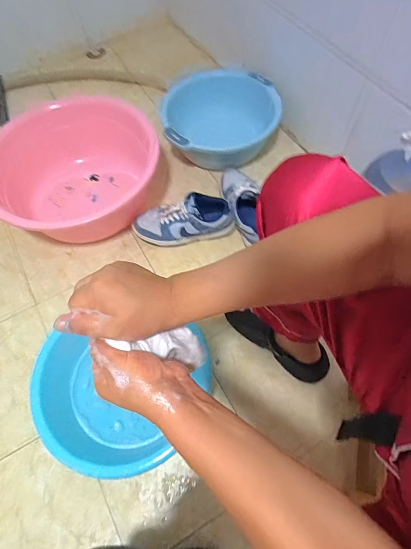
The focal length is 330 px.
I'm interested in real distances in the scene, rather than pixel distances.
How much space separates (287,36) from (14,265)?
3.394 ft

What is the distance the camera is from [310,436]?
695 mm

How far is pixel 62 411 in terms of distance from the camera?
0.64m

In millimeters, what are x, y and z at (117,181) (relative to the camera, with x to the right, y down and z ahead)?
(-280, -295, 1037)

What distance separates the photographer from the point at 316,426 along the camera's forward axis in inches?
27.59

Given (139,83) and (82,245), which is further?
(139,83)

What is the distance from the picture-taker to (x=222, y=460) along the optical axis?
266 millimetres

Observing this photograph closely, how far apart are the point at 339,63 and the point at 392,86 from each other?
7.55 inches

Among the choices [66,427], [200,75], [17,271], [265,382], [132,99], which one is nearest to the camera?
[66,427]

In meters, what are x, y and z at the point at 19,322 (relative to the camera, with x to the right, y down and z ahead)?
(-0.469, 0.122, 0.823)

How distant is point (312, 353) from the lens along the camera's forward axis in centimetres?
68.9

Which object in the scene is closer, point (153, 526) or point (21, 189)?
point (153, 526)

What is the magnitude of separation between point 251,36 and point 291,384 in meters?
1.18

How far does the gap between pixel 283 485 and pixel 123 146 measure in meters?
1.00

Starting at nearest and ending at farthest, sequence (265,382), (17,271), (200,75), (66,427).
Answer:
(66,427)
(265,382)
(17,271)
(200,75)

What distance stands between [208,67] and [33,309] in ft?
3.67

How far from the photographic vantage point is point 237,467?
264 millimetres

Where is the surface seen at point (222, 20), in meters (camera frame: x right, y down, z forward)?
(0.058, -0.882, 1.136)

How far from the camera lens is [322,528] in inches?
9.43

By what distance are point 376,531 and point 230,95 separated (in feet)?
3.68

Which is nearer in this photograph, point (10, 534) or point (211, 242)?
point (10, 534)

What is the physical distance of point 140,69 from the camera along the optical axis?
139.4 centimetres

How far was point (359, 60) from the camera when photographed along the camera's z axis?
0.75m
